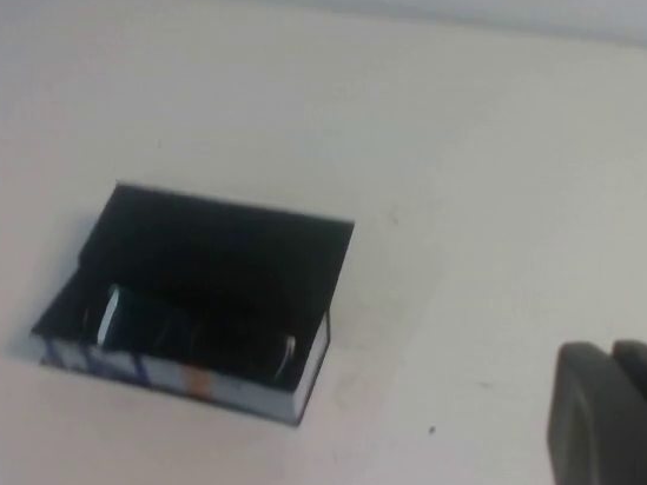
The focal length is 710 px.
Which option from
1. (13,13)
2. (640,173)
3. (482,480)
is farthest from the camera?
(13,13)

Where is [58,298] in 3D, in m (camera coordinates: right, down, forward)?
(-0.159, 0.034, 0.436)

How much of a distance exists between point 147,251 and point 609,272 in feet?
1.011

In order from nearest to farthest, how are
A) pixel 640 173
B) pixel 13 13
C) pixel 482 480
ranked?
pixel 482 480 → pixel 640 173 → pixel 13 13

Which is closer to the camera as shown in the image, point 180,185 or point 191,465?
point 191,465

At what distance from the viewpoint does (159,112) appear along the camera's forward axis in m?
0.633

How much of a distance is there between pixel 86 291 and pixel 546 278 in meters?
0.299

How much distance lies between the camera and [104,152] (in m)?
0.598

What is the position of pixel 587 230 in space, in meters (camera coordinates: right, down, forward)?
(0.190, -0.009, 0.514)

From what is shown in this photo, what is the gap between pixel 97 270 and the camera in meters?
0.445

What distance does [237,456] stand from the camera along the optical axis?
40.8cm

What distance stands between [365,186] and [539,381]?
204mm

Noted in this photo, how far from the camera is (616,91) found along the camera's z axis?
2.044 ft

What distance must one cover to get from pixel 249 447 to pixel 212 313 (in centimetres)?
8.1

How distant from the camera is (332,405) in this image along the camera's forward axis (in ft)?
1.399

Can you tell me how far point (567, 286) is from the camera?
48.0 centimetres

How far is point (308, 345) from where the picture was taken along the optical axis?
408mm

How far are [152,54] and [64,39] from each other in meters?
0.098

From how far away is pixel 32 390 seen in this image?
444 millimetres

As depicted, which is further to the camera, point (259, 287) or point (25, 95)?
point (25, 95)

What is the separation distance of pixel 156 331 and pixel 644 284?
31.9 cm

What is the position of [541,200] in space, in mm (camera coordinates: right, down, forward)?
(164, -31, 537)
